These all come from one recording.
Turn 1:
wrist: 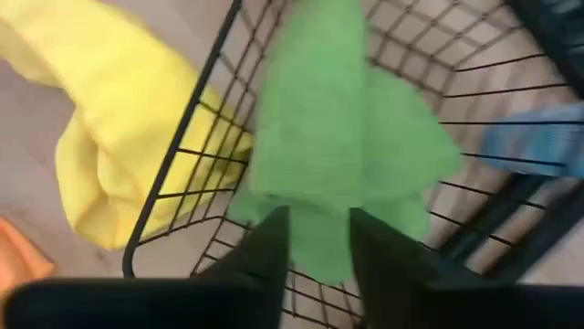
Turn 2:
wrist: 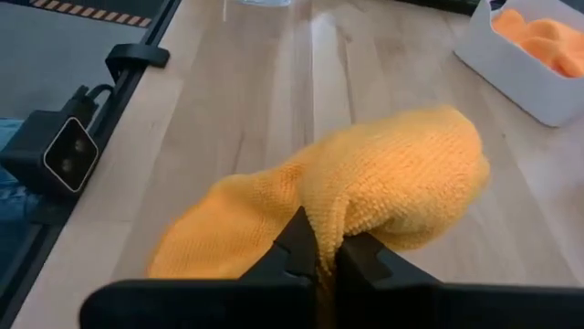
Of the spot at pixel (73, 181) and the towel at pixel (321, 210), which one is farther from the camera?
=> spot at pixel (73, 181)
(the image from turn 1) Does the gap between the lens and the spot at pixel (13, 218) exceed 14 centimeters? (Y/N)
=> Y
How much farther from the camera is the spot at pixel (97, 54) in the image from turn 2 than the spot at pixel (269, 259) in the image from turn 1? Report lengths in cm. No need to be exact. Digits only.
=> 136
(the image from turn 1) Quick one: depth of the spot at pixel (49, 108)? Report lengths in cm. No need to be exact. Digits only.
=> 26
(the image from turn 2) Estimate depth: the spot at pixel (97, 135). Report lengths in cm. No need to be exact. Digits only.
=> 26
